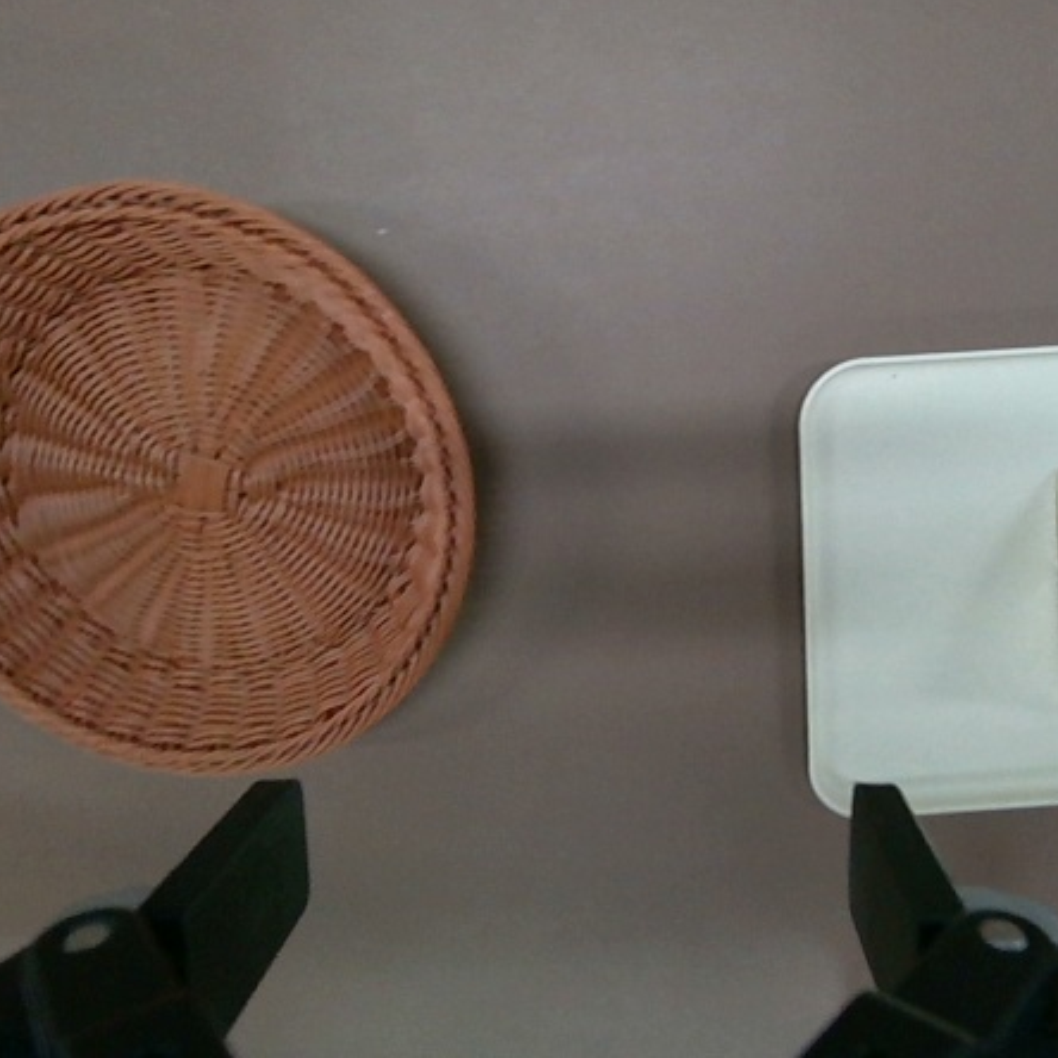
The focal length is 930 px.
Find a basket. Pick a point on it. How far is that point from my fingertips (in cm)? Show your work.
Where the fingertips would meet: pixel (586, 794), depth: about 16.3 cm
Basket: pixel (179, 492), depth: about 48.5 cm
Forward = object depth - fingertip depth = 48.5 - 16.3 = 32.2 cm
Right of the fingertips: about -23.8 cm
Down from the fingertips: about -5.6 cm
Straight-line distance = sqrt(forward^2 + right^2 + down^2) = sqrt(32.2^2 + (-23.8)^2 + (-5.6)^2) = 40.4 cm
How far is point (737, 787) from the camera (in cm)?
53.7
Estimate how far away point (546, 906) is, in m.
0.557
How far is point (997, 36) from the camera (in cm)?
44.0
